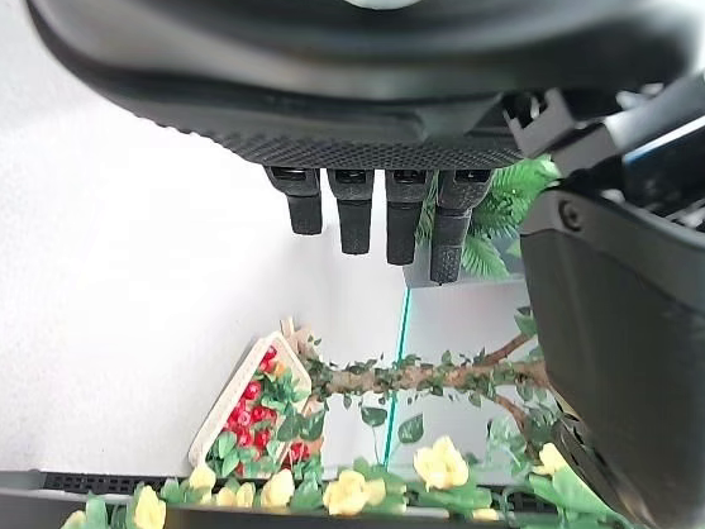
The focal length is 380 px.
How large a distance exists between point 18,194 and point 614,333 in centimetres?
92.8

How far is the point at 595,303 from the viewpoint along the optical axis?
0.07 meters

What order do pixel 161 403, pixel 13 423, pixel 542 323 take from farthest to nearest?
pixel 161 403 > pixel 13 423 > pixel 542 323

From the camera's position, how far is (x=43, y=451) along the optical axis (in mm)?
688

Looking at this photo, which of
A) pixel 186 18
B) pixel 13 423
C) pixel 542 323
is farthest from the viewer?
pixel 13 423

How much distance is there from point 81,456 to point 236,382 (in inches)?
17.64

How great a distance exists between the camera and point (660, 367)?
5.9 centimetres

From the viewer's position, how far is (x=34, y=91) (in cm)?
76.5

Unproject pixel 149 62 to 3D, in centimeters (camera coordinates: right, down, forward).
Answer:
(-2.8, -2.8, 5.6)

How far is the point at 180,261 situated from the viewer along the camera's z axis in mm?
1065

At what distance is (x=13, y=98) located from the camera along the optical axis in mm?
730

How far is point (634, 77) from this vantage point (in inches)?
1.94

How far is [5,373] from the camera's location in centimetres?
65.7

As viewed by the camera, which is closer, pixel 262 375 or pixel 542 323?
pixel 542 323

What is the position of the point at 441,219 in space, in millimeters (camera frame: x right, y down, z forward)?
(36, -18, 156)

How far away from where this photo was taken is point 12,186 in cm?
71.3

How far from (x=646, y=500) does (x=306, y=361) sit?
4.573 feet

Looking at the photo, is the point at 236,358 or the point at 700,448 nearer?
the point at 700,448

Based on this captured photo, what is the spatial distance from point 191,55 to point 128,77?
0.01 m

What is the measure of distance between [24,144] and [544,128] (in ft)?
3.11

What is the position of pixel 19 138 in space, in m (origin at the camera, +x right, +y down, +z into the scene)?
(-0.603, -0.227, 0.734)

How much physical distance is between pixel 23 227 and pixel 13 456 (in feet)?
1.29

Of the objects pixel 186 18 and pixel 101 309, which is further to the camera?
pixel 101 309
